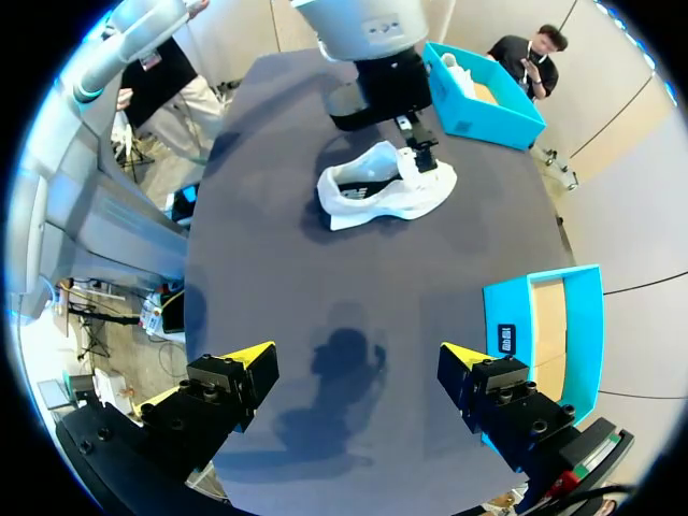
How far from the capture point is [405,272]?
0.421 meters

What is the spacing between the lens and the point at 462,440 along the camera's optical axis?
34.7 centimetres

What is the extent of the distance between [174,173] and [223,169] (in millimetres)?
1593

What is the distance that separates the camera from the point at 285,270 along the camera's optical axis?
41.3 cm

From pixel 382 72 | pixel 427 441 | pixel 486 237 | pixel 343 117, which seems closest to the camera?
pixel 382 72

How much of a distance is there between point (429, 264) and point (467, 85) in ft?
1.845

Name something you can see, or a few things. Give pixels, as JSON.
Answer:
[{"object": "shoe", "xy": [383, 187]}]

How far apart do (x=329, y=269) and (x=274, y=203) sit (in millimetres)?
185

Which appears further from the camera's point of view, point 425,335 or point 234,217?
point 234,217

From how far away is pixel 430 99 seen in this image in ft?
0.619

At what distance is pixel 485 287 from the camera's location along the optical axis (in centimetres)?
41.1

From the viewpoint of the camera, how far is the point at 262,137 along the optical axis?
0.481 metres

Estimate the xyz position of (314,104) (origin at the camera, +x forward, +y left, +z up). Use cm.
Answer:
(51.1, 12.6, 44.7)

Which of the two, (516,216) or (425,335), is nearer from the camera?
(425,335)

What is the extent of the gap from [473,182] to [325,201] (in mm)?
365

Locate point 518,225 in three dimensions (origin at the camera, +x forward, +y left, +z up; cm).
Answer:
(45.8, -39.8, 9.8)

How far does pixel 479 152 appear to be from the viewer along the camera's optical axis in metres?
0.499

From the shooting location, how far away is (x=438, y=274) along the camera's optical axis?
0.423m
